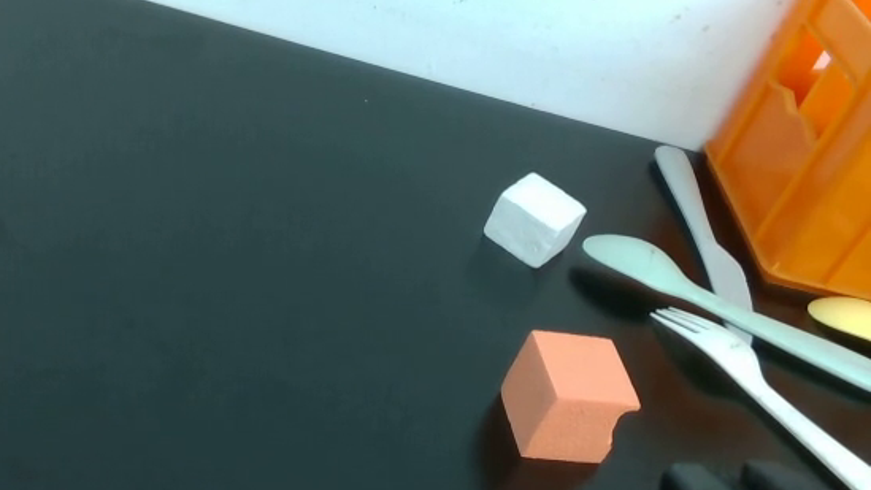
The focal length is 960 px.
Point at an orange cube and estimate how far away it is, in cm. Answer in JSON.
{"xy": [571, 394], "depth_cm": 36.0}
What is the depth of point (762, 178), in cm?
56.6
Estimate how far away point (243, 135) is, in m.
0.505
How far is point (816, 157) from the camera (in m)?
0.508
